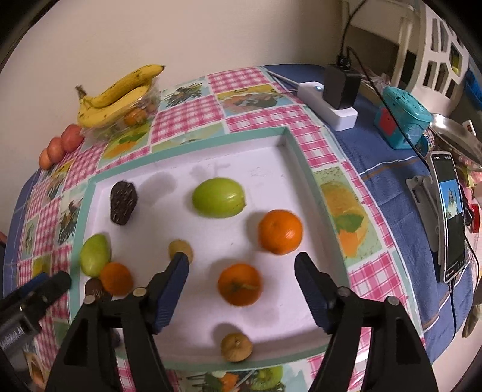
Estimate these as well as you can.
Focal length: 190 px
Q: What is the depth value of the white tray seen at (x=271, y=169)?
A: 208 millimetres
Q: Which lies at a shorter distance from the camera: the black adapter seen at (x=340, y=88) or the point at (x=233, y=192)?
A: The point at (x=233, y=192)
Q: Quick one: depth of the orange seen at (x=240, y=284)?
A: 125 millimetres
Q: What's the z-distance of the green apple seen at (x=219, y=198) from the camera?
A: 159 millimetres
